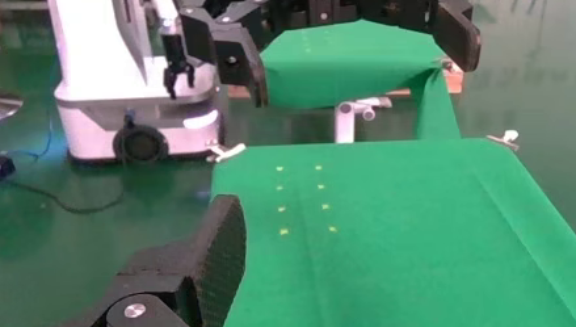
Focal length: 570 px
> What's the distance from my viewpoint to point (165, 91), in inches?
Roughly 70.8 in from the viewpoint.
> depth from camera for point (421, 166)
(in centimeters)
Approximately 103.5 cm.
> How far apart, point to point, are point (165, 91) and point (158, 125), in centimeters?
That's roughly 11.2 cm.
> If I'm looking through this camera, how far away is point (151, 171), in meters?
Estimated at 1.808 m.
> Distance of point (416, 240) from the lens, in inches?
Point (416, 240) sits about 33.8 in away.
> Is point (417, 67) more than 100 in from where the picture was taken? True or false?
False
